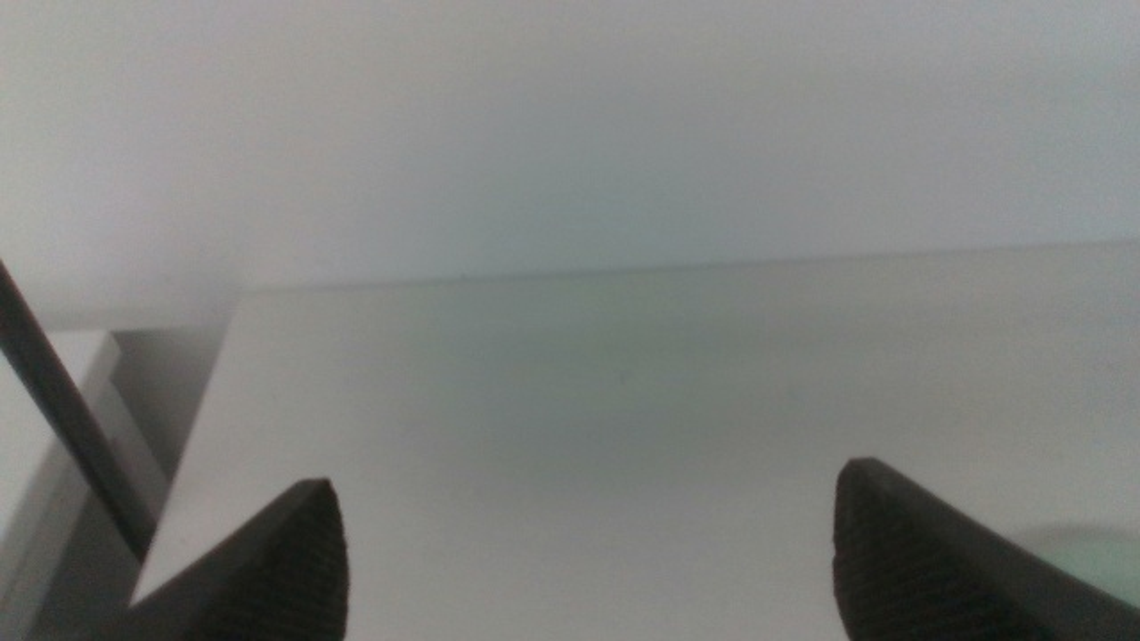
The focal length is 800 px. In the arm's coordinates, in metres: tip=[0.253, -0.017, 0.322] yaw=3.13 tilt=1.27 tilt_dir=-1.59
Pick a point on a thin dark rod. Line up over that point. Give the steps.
Thin dark rod: pixel (72, 419)
Going straight down, the gripper lands: below the image
Error right in the image ≈ -0.252 m
Error up in the image ≈ 0.217 m
Image right, in the arm's axes = (cos(yaw), sin(yaw)) = (cos(3.13), sin(3.13)) = (-1.000, 0.012)
Image up, in the arm's axes = (-sin(yaw), cos(yaw)) = (-0.012, -1.000)
Move = error right × image right + error up × image up = -0.252 × (-1.000, 0.012) + 0.217 × (-0.012, -1.000) = (0.249, -0.220) m
New position = tip + move = (0.253, -0.017) + (0.249, -0.220) = (0.502, -0.237) m
Distance to move = √(0.249² + (-0.220)²) = 0.332 m
Lined up before the move (within 0.02 m)? 0.332 ≥ 0.02, so no
